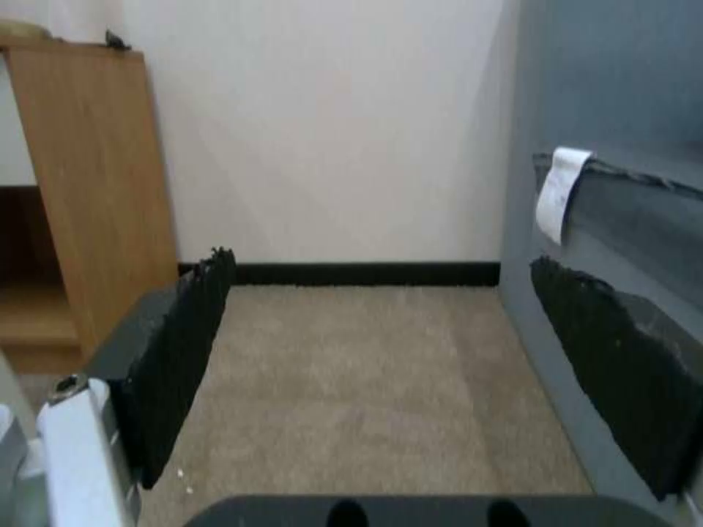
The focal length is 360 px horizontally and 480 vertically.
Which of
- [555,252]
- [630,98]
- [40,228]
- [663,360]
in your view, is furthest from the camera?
[40,228]

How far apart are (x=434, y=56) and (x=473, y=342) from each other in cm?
46.8

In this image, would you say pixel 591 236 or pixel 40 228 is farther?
pixel 40 228

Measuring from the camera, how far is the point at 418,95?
80.2 centimetres

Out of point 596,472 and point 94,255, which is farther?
point 94,255

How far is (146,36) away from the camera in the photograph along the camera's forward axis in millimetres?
823

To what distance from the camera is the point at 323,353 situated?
708 mm

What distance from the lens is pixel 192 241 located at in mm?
935

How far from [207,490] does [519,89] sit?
2.560 feet

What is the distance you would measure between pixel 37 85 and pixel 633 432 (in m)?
0.782

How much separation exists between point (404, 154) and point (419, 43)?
18.0 cm

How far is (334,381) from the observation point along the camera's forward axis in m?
0.642

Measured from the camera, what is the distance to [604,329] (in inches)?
3.71

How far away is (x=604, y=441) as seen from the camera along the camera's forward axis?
0.415 meters

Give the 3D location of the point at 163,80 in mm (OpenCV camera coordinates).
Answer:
(-447, -330, 844)

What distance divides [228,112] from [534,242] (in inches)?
27.41

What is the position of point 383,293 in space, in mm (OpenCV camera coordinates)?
(79, 51, 887)

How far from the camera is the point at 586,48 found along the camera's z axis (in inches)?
24.05

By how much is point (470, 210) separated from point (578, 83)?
11.71 inches

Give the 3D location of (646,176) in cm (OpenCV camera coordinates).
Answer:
(29.1, -6.7, 35.0)

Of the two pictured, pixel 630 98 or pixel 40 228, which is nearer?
pixel 630 98

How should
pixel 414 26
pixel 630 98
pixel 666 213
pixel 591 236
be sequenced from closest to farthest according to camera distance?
pixel 666 213 < pixel 591 236 < pixel 630 98 < pixel 414 26

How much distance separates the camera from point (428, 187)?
2.790 ft
